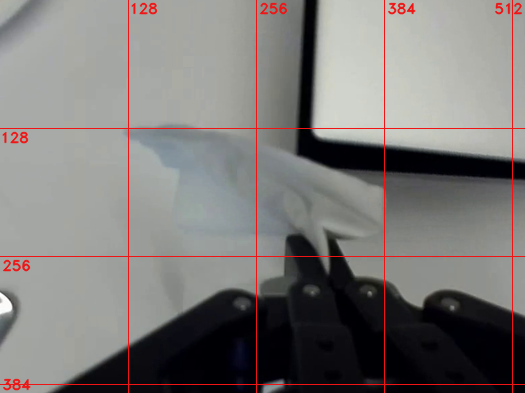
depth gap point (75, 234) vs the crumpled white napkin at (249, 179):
61 mm
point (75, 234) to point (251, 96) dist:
110 mm
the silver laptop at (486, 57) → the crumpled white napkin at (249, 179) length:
104 mm
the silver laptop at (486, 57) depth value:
199 mm
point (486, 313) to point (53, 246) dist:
190 mm
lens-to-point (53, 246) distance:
233 mm
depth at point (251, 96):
247 mm
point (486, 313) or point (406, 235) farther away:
point (406, 235)
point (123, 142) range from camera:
243 mm
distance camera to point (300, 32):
253 mm
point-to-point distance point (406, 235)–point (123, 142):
142 mm
